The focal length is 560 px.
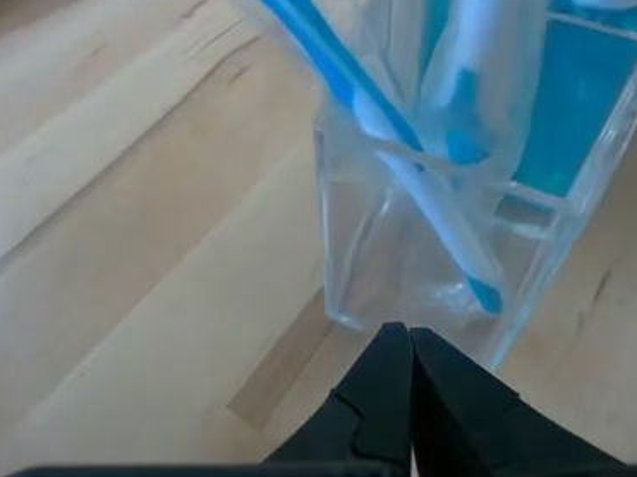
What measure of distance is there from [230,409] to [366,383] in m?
0.12

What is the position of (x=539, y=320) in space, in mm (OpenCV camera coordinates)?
(77, 28, 187)

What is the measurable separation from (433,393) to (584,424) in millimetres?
114

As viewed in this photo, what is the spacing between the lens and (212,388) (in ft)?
0.62

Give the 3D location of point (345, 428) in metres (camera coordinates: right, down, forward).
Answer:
(0.003, 0.023, 0.066)

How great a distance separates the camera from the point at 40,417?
7.25 inches

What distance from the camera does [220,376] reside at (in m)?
0.19

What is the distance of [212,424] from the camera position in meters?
0.18

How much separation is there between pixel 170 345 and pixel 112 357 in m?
0.02

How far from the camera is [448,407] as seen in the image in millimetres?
72

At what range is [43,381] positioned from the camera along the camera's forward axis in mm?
192

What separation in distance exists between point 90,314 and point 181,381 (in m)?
0.05

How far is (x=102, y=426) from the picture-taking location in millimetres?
182

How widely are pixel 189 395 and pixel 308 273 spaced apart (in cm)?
6.4

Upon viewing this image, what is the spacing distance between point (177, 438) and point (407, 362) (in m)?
0.12

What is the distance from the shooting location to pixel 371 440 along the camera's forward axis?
62mm

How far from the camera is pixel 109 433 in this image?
18.1 cm

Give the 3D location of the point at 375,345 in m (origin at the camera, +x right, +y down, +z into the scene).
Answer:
(0.010, 0.019, 0.096)
